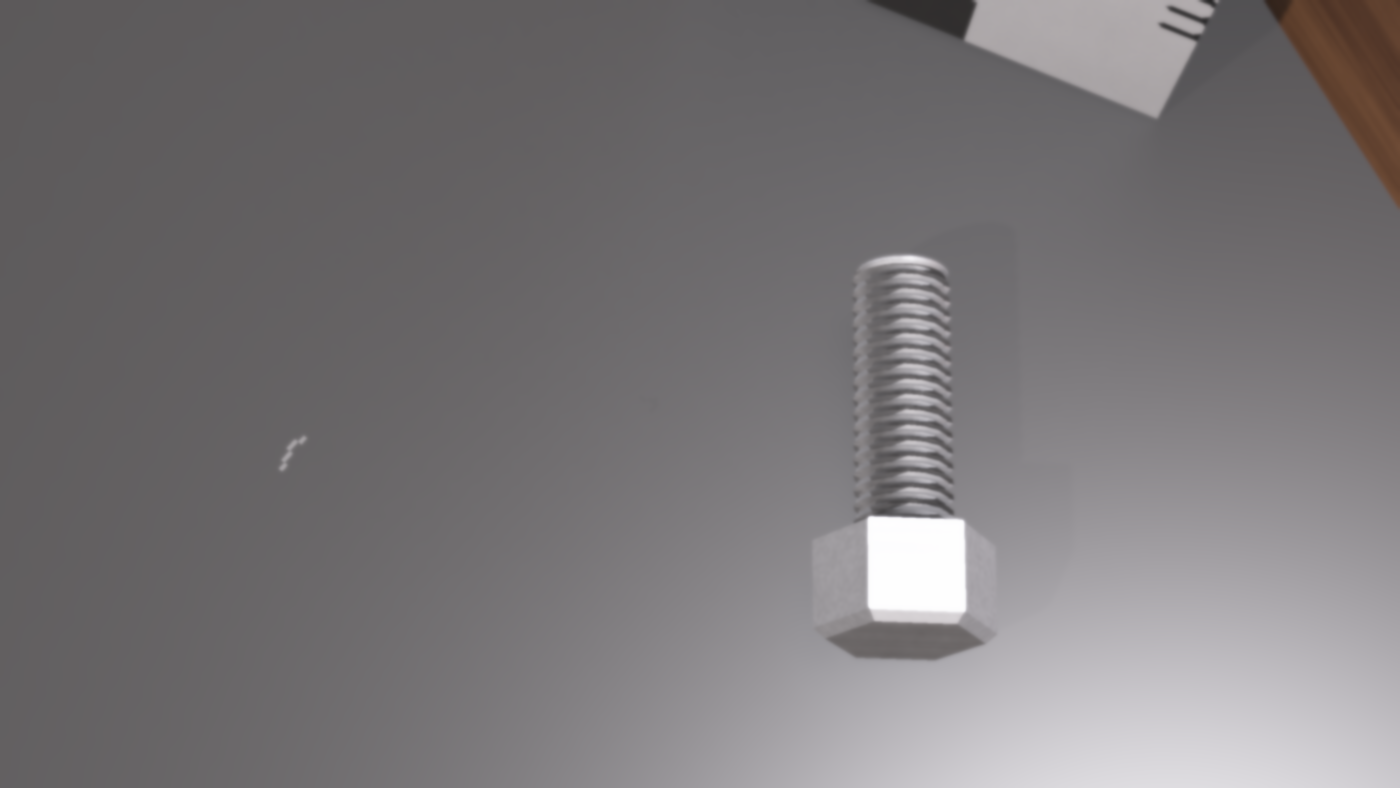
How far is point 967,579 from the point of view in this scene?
1.399 ft

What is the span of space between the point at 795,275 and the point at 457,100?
0.211 feet

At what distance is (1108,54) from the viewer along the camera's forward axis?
1.539 feet

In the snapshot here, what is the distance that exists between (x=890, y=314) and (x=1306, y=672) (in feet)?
0.289

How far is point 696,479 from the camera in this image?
454 mm

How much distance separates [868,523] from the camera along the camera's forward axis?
1.401 ft

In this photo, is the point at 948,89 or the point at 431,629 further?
the point at 948,89

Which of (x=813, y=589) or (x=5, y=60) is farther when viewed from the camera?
(x=5, y=60)

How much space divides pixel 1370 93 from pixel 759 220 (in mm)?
105

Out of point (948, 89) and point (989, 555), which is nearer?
point (989, 555)

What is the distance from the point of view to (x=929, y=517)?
434 millimetres

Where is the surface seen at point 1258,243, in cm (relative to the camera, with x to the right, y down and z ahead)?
(9.5, -2.5, 47.6)

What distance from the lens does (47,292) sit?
456 mm

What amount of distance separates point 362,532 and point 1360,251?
0.175 m

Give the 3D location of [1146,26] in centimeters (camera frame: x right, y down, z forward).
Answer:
(7.3, -6.0, 45.7)

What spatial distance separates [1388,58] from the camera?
461 millimetres

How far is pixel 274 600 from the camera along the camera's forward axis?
442 millimetres
